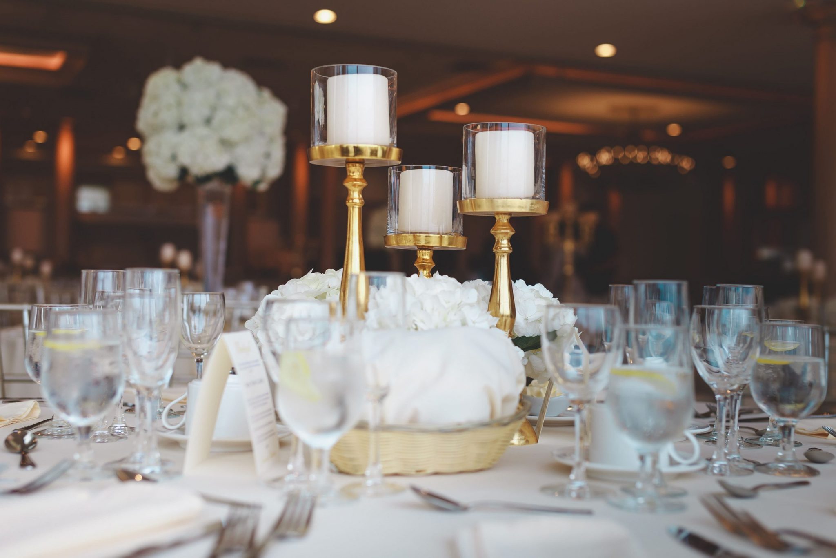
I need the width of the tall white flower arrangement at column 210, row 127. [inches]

14.0 inches

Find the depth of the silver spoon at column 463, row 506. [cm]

105.3 centimeters

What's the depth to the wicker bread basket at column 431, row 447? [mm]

1162 millimeters

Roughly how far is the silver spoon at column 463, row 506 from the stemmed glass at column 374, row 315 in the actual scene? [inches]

8.2 inches

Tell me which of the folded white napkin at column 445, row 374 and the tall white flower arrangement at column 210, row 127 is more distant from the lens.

the tall white flower arrangement

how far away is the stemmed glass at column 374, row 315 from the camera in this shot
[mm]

1160 millimeters

